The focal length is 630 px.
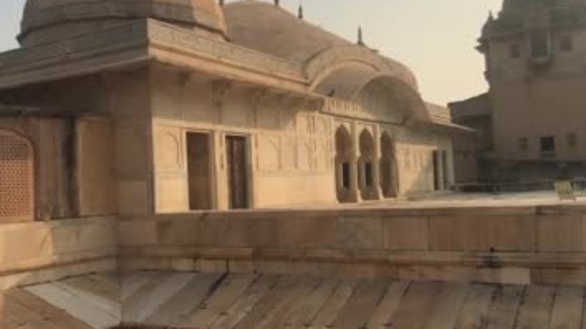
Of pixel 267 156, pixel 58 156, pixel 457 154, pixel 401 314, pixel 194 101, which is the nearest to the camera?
pixel 401 314

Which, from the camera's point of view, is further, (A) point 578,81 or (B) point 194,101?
(A) point 578,81

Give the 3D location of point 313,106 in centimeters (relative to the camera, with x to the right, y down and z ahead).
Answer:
(45, -130, 1419)

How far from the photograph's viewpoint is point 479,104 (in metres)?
33.1

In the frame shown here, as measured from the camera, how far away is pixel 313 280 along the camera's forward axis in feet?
24.8

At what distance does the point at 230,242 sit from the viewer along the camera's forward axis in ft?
26.8

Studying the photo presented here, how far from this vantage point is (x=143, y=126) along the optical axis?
9.32m

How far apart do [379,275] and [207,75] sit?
15.3 feet

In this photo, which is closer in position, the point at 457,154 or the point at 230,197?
the point at 230,197

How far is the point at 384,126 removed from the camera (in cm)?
1897

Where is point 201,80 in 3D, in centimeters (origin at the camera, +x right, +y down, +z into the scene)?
(-151, -139, 1034)

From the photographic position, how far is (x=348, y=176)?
17.2 metres

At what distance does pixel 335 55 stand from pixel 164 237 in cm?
907

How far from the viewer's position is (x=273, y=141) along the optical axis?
1278 centimetres

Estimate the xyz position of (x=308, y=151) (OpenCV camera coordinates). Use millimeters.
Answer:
(341, -296, 14121)

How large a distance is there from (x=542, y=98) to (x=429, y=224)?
26.0 m

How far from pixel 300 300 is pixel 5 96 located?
6.66 meters

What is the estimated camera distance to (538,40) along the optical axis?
30.5 meters

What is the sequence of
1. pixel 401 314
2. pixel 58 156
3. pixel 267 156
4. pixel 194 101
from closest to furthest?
pixel 401 314 < pixel 58 156 < pixel 194 101 < pixel 267 156

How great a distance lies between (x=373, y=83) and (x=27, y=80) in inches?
403

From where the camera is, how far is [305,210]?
7.64m

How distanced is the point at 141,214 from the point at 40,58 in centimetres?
346
